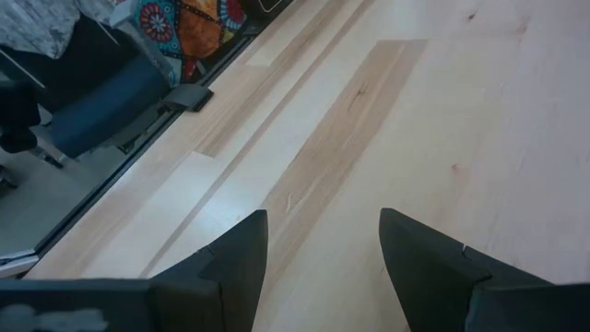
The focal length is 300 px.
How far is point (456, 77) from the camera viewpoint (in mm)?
172

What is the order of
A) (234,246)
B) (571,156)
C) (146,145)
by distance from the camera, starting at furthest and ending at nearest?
(146,145), (571,156), (234,246)

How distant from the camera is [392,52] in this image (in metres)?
0.21

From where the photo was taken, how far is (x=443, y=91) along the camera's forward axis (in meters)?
0.17

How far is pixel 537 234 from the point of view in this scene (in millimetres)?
107

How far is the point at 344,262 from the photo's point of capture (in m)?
0.12

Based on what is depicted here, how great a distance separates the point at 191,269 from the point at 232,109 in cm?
18.8

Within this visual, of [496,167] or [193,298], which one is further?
[496,167]

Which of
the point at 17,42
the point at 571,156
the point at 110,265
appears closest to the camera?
the point at 571,156

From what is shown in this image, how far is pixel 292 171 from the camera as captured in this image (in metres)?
0.17

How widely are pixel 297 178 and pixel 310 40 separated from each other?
0.15 metres

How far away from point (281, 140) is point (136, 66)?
1.29m

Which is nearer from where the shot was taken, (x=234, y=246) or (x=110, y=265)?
(x=234, y=246)

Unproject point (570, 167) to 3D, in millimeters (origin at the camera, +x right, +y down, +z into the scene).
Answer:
(109, 0, 118)

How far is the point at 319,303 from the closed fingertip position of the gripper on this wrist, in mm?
37

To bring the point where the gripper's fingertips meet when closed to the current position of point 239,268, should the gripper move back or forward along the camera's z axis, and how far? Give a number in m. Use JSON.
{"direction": "back", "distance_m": 0.041}

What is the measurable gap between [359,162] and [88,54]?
4.568 feet

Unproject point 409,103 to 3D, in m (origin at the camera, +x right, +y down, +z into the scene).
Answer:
(0.065, -0.036, 0.171)

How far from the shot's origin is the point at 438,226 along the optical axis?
12.1 centimetres

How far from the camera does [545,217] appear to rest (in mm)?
110

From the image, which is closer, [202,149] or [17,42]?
[202,149]

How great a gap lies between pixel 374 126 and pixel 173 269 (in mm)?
136

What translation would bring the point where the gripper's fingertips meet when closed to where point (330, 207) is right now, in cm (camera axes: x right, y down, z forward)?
(0.6, 0.1, 3.6)

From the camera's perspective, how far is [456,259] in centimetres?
6.7

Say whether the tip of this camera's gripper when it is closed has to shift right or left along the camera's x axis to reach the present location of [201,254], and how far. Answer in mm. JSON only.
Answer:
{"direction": "left", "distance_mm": 32}

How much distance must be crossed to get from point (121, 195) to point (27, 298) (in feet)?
0.66

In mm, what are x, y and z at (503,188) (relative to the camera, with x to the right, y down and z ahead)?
(85, 9, 122)
